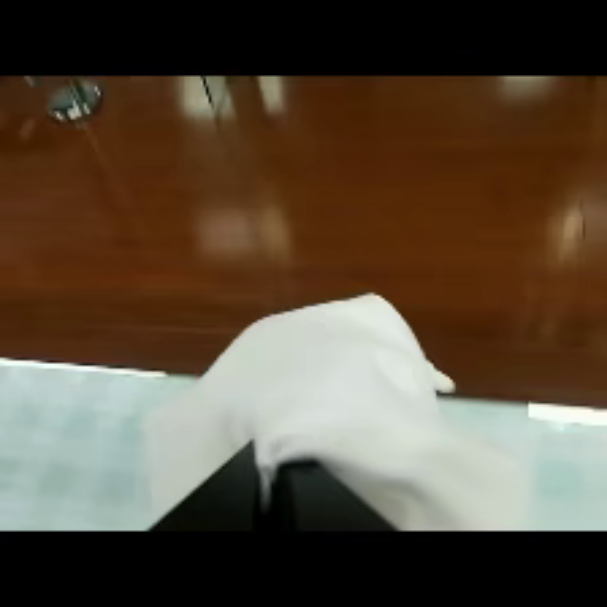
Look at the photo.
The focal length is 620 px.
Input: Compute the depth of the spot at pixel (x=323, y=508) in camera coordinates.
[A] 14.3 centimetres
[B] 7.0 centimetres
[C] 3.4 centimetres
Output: A
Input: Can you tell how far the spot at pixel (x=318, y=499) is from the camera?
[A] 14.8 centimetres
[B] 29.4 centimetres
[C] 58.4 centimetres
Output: A
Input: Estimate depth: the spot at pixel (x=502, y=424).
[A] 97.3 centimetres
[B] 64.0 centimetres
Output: B
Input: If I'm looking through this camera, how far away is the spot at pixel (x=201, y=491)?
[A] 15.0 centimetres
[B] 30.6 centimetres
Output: A
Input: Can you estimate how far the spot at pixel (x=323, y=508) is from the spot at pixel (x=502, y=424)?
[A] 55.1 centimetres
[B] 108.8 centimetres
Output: A
